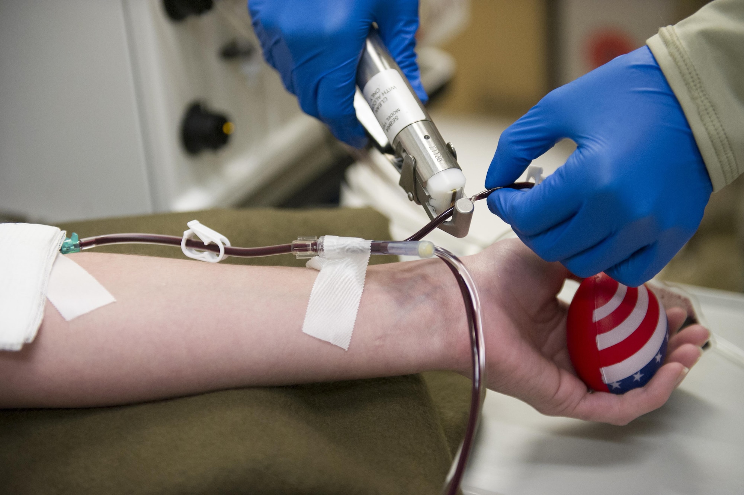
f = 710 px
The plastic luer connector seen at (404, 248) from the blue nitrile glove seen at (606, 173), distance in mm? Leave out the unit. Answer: 112
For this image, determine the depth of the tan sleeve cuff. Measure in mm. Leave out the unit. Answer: 370
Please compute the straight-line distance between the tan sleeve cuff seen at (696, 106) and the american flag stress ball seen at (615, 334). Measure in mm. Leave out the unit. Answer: 134
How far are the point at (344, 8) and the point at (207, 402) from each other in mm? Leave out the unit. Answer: 268
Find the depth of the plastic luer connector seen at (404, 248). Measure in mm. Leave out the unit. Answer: 380
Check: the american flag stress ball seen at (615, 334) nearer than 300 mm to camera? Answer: No.
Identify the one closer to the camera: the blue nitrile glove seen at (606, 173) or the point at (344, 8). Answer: blue nitrile glove seen at (606, 173)
